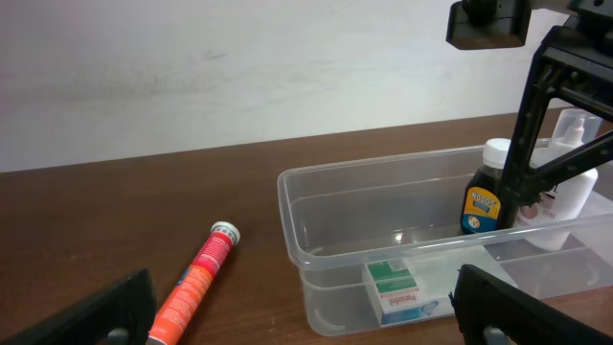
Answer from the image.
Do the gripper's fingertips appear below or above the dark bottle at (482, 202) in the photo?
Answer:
below
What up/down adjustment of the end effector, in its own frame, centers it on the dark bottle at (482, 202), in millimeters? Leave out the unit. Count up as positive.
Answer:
-98
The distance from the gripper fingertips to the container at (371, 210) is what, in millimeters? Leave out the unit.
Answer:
264
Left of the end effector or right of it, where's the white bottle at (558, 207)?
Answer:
right
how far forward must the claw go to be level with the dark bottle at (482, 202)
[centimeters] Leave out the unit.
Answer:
20.8
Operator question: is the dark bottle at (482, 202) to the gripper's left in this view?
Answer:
no
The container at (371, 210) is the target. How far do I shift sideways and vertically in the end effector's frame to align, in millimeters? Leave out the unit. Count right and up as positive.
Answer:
71, -118
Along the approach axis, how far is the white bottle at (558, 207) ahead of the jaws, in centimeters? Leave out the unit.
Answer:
18.8
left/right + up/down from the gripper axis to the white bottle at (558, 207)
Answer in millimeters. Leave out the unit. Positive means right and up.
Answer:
248, -91
